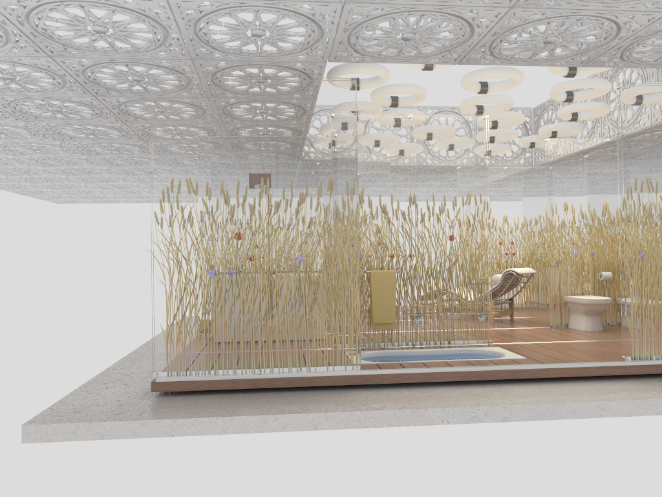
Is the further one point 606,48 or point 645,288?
point 645,288

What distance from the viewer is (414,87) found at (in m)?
6.98

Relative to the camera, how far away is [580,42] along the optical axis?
4.82 metres

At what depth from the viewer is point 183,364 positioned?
16.2 feet

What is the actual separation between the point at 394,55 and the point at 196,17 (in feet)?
5.82

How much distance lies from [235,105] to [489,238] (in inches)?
127

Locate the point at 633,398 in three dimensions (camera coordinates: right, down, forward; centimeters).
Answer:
(246, 122, 465)

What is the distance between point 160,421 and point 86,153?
6676 millimetres

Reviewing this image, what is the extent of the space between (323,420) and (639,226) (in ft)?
11.3

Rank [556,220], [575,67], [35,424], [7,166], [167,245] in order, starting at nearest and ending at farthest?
[35,424], [167,245], [575,67], [556,220], [7,166]

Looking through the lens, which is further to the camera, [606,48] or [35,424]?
[606,48]

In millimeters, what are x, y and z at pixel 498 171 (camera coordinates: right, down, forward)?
(3036, -1392, 10416)

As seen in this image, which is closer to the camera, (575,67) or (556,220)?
(575,67)

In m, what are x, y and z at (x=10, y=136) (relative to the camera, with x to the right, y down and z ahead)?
(-4.55, -1.59, 8.15)

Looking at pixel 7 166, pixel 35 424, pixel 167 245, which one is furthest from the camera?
pixel 7 166

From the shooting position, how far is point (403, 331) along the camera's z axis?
6392 mm

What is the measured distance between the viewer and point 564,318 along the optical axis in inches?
311

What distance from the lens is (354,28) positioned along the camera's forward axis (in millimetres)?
4465

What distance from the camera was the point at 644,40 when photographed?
4798 mm

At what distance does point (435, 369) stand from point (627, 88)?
10.4ft

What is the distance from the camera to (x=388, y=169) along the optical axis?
21.0 ft

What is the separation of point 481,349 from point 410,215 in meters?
1.64

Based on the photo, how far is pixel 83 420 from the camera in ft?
13.9
